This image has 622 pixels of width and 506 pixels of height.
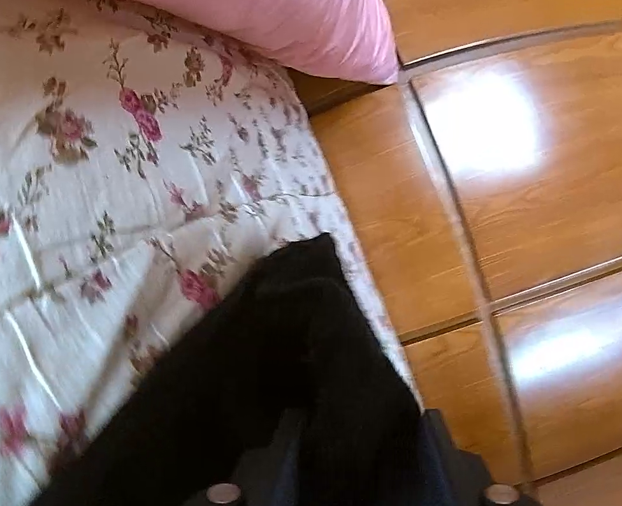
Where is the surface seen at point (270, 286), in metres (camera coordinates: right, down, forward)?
(-0.020, 0.016, 0.189)

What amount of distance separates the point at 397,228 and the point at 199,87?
0.413 metres

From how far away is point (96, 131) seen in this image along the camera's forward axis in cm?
12.5

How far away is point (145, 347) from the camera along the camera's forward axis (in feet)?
0.389

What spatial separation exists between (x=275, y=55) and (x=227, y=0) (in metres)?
0.147

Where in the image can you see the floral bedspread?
(20, 173)

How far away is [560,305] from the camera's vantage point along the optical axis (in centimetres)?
53.0

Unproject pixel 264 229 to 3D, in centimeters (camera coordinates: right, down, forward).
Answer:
(-3.1, -1.6, 25.8)

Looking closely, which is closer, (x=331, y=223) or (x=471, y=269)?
(x=331, y=223)

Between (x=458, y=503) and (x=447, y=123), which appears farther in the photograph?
(x=447, y=123)

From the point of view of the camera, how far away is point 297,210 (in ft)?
1.135

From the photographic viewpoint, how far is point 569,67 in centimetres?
46.6

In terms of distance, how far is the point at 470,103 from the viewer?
1.711ft

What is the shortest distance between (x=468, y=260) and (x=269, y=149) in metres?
0.369

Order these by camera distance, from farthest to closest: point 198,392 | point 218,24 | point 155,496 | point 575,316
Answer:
point 575,316 → point 218,24 → point 198,392 → point 155,496

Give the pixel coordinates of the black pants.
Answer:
(268, 378)

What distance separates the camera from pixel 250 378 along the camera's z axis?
150 mm

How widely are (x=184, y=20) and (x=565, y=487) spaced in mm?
937

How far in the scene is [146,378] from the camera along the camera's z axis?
111 mm
